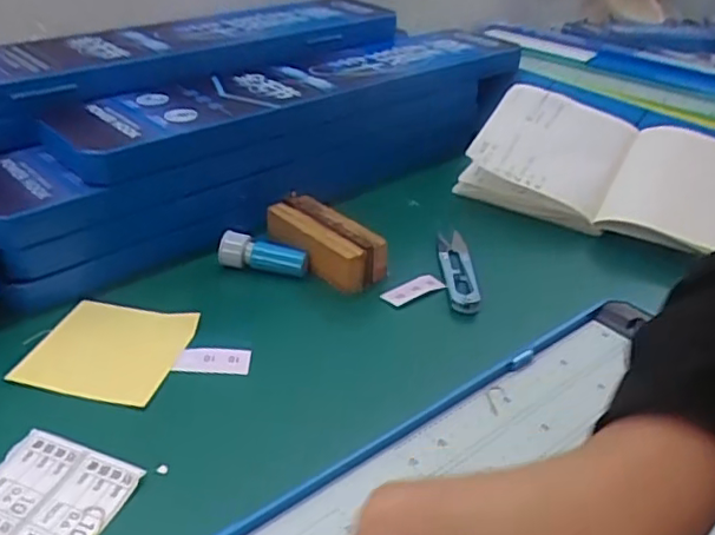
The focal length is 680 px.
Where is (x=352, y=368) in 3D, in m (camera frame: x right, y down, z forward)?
(-0.004, 0.075, 0.504)

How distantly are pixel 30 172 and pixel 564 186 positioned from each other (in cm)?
40.0

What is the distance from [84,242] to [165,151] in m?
0.08

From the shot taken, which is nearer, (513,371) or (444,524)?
(444,524)

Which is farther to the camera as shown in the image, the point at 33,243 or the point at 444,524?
the point at 33,243

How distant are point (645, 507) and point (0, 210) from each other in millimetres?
376

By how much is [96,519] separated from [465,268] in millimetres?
293

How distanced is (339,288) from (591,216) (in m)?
0.22

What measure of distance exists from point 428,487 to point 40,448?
0.23m

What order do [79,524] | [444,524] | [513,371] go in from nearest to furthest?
[444,524], [79,524], [513,371]

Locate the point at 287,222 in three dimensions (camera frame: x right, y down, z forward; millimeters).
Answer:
(-51, -33, 495)

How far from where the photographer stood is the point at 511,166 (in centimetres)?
56.6

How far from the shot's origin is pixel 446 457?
340 millimetres

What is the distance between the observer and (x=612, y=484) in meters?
0.19

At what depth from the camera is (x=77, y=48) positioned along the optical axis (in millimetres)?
532

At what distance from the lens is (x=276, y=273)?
48.1 cm

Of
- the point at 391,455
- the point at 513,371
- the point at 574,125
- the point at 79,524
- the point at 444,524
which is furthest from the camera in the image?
the point at 574,125

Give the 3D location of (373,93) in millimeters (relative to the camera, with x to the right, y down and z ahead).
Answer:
(13, -145, 564)

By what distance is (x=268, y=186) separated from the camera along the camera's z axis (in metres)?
0.51

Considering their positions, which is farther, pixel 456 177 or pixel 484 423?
pixel 456 177

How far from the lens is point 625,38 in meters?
0.92

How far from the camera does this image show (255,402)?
0.51 meters

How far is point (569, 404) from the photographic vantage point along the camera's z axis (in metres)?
0.37
